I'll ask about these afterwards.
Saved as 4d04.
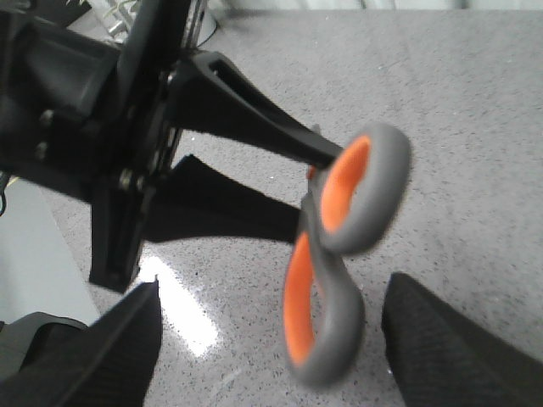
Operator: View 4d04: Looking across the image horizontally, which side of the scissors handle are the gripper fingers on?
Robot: Left
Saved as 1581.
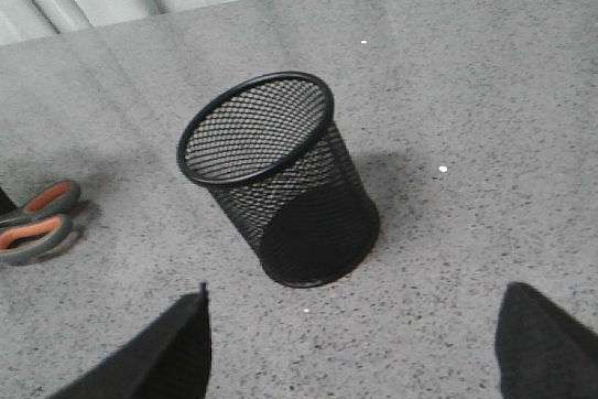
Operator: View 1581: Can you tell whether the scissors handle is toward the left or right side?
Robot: Left
